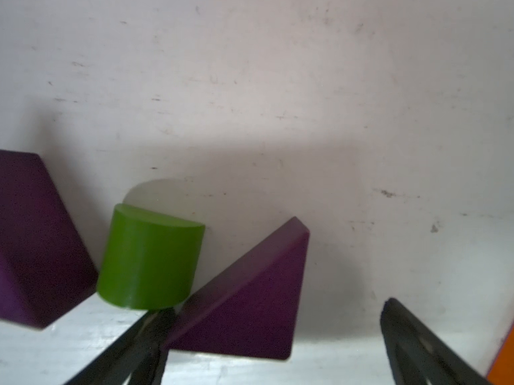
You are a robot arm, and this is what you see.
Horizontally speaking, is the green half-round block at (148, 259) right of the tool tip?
no
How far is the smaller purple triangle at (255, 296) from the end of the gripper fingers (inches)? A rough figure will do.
Close to 1 in.
